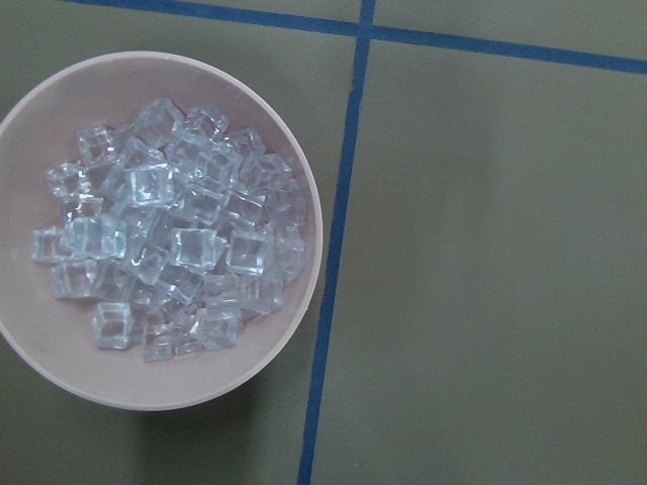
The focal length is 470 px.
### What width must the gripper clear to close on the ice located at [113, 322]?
27 millimetres

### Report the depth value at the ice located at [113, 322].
310 millimetres

